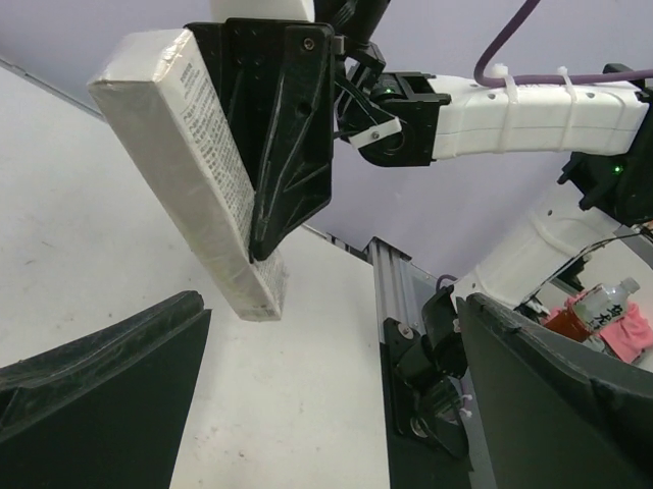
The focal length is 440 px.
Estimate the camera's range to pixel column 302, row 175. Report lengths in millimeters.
256
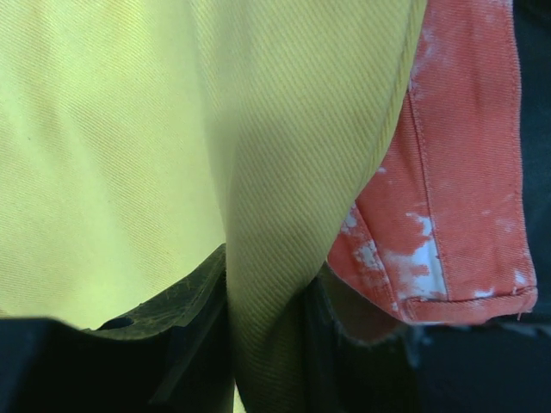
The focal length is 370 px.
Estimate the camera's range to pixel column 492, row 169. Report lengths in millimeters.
162
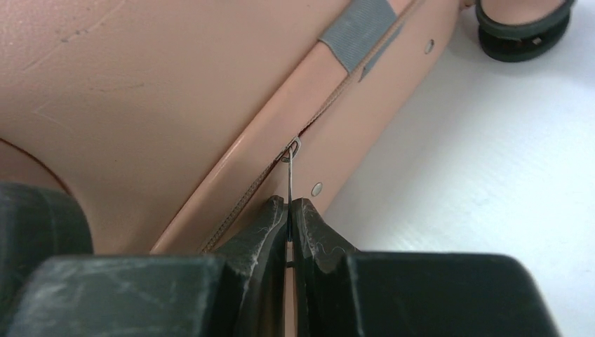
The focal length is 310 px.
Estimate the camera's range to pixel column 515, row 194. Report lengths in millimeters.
189
